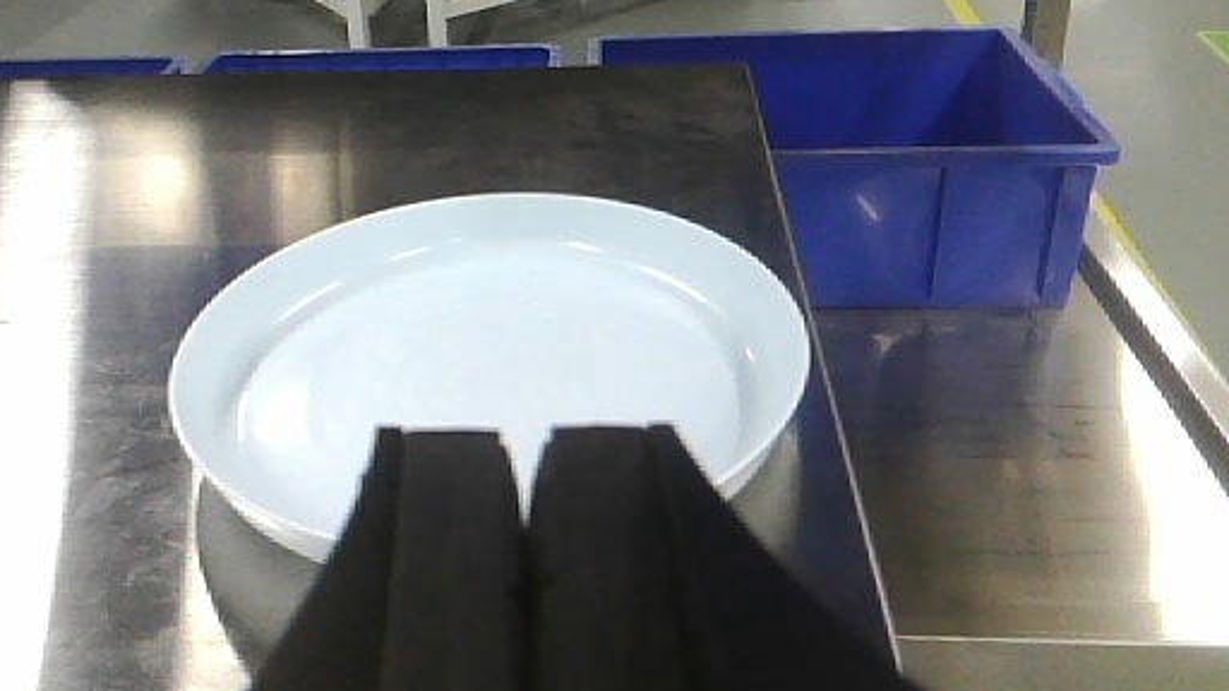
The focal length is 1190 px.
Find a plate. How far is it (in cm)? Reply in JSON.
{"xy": [522, 313], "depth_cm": 39.4}
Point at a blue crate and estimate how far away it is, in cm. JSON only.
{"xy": [920, 173], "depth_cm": 103.0}
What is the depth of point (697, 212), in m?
0.456
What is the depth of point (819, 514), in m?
0.305
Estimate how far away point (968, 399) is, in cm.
99.7
